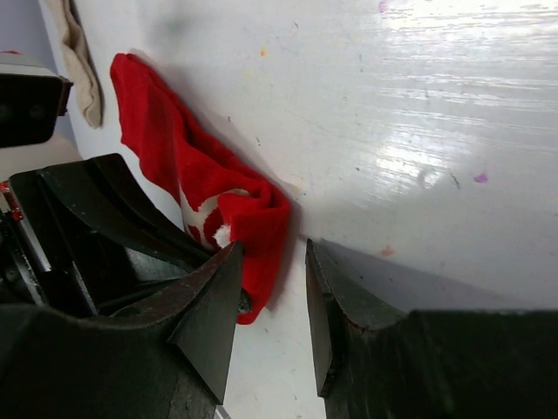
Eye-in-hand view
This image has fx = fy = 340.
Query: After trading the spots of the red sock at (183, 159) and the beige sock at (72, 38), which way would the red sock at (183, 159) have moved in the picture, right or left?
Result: left
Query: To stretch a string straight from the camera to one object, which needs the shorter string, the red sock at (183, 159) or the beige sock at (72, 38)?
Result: the red sock
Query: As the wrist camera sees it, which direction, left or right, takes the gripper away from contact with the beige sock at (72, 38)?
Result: right
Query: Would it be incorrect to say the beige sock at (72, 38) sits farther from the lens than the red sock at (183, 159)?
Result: no
